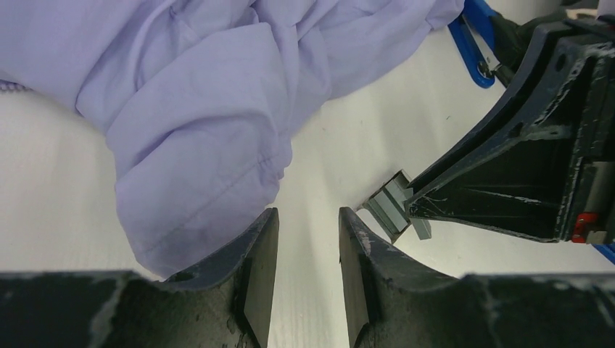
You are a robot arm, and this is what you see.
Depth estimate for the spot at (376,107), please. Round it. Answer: roughly 32 centimeters
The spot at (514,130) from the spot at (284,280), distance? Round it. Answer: roughly 17 centimeters
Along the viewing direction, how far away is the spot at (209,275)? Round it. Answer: roughly 7 centimeters
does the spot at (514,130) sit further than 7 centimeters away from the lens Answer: yes
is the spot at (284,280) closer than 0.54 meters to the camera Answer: yes
